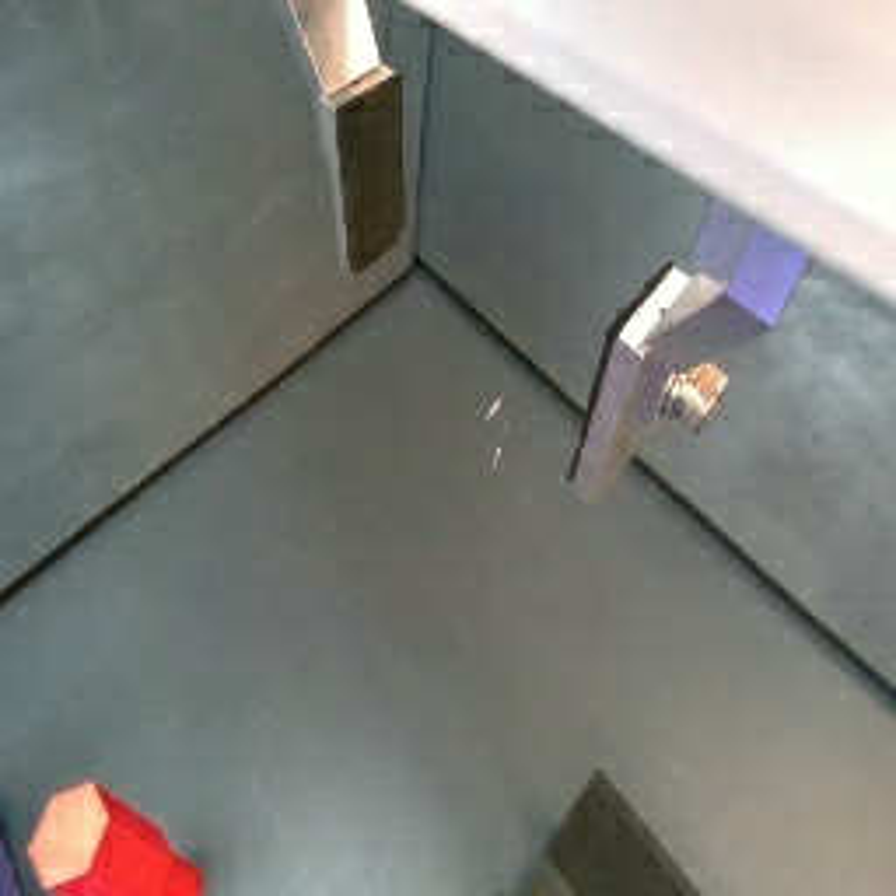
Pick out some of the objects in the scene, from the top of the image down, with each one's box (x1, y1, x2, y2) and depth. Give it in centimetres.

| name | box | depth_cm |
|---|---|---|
| blue block | [693, 200, 808, 326] | 8.9 |
| red hexagonal block | [28, 780, 203, 896] | 16.5 |

